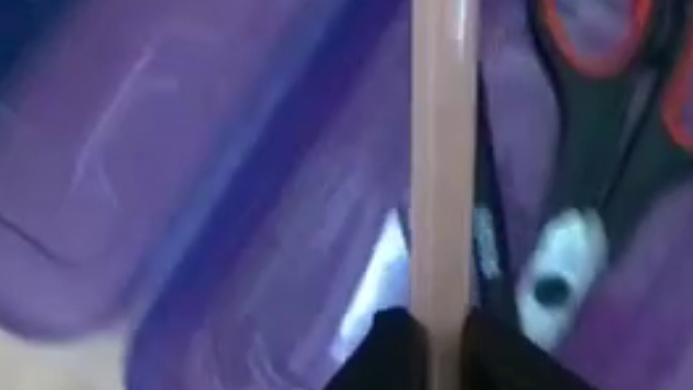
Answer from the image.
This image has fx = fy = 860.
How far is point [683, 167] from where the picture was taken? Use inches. 9.1 in
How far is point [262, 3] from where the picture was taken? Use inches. 10.6 in
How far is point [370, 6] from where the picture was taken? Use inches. 9.6 in
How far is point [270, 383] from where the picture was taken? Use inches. 10.1 in
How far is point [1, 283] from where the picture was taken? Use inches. 9.8 in
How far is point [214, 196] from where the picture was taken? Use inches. 9.4 in
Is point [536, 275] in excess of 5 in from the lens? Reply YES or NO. YES
